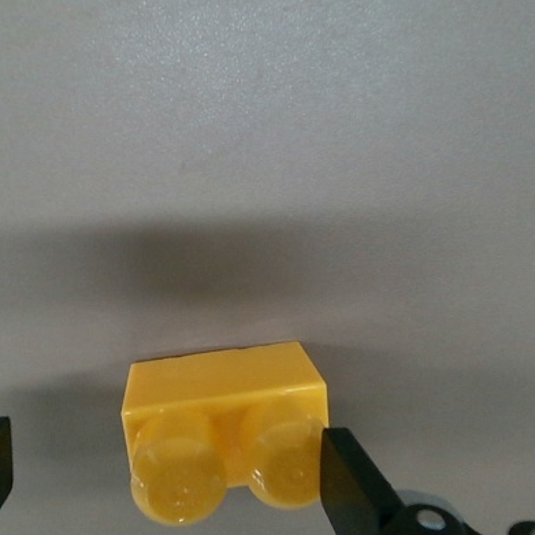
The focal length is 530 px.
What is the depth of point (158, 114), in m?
0.182
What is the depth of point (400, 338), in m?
0.192
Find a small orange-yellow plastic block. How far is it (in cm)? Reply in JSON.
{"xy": [215, 420], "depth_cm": 15.5}
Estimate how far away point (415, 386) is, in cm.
19.5
